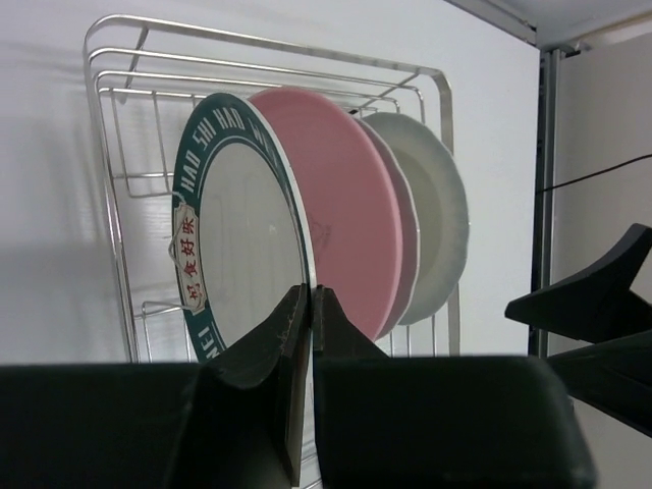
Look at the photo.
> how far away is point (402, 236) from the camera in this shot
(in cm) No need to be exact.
23 centimetres.
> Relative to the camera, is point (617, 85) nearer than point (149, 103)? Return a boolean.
False
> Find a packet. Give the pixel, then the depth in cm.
Not in this picture.
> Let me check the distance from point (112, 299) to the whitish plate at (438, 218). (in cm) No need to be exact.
26 centimetres.
